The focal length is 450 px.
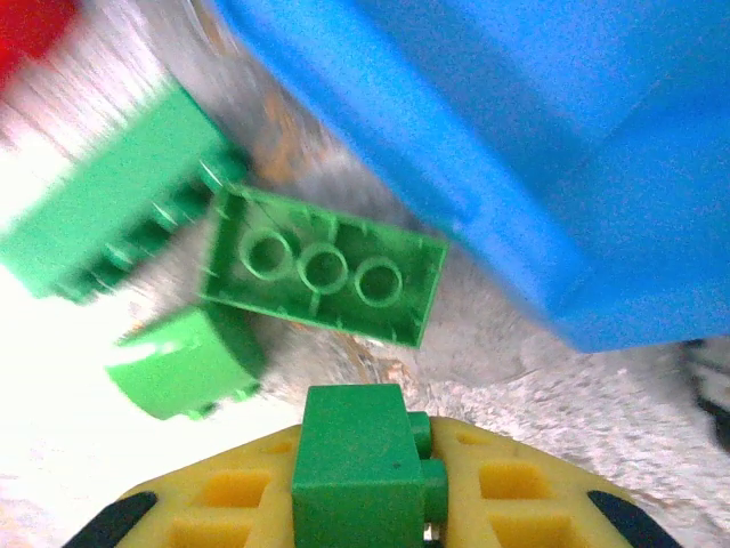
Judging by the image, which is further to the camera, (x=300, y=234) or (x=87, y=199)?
(x=300, y=234)

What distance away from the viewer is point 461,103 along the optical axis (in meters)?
0.138

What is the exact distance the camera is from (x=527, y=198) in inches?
3.52

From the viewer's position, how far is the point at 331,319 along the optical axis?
0.130m

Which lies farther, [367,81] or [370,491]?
[367,81]

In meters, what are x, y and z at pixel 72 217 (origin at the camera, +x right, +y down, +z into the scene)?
(-0.072, -0.014, 0.108)

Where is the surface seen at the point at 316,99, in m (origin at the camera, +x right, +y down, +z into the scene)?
(-0.012, -0.043, 0.109)

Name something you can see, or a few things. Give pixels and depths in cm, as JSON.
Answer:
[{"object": "small green brick", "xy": [359, 461], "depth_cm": 6.8}]

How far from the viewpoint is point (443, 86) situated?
0.136 meters

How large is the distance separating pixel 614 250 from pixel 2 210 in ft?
0.556

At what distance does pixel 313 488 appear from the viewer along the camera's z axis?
6.3 centimetres

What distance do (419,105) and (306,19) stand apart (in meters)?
0.027

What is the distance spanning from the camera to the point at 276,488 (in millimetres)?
65

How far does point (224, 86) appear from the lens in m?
0.135

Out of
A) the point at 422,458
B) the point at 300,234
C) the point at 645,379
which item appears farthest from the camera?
the point at 645,379

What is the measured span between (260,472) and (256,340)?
7.8 centimetres

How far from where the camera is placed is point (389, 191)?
0.143 m

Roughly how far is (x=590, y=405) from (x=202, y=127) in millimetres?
154
